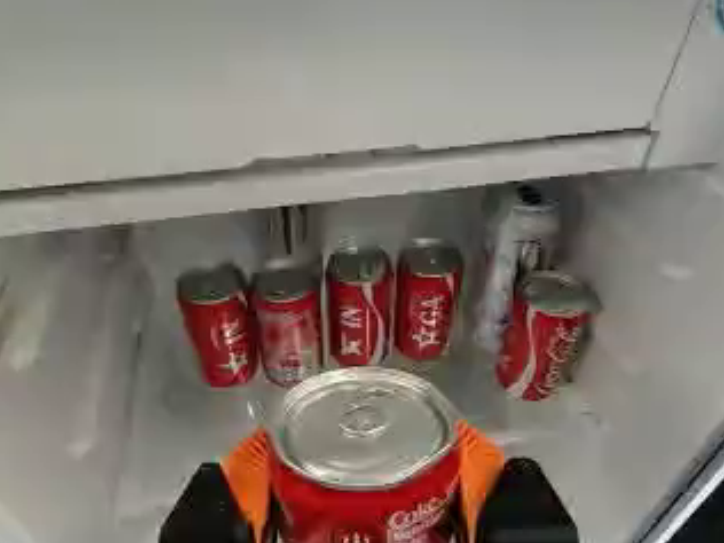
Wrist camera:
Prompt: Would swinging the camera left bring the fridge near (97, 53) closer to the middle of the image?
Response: yes

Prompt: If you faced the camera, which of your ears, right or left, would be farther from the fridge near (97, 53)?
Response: left

